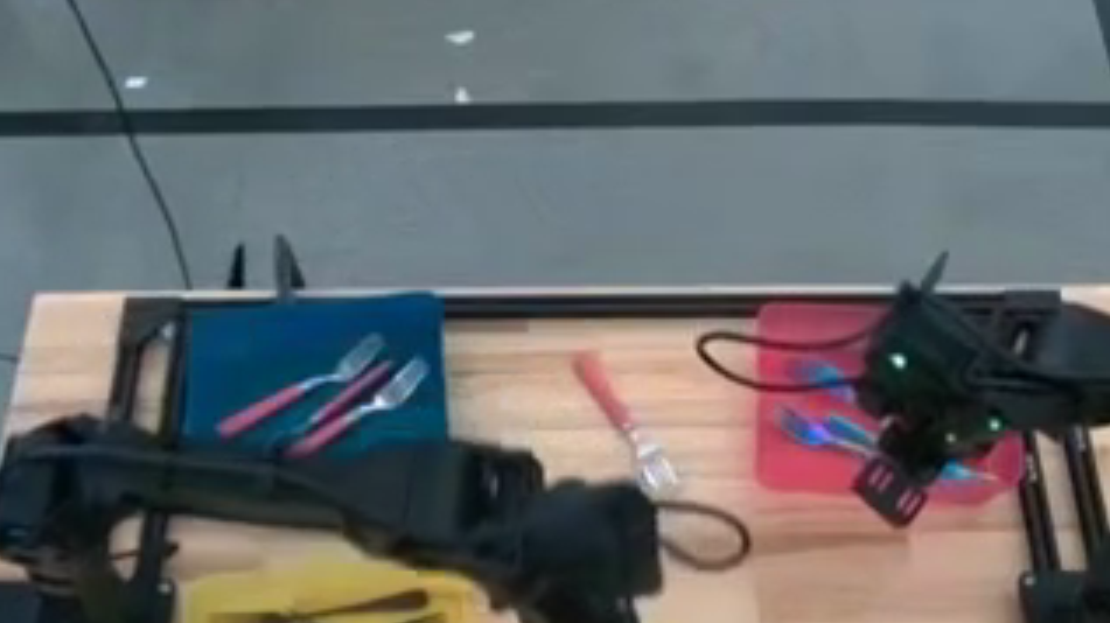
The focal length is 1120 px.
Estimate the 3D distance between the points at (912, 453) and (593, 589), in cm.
31.5
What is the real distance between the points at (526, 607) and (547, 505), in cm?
10.9
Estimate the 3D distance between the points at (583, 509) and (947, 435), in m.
0.359
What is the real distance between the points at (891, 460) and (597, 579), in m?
0.290
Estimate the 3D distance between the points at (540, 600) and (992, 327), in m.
0.375
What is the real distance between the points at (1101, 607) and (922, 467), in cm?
18.8
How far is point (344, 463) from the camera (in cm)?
65.6
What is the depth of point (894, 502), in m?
0.887
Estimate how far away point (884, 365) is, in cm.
88.9
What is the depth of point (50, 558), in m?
0.692
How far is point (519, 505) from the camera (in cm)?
68.1
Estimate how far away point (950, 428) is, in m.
0.859
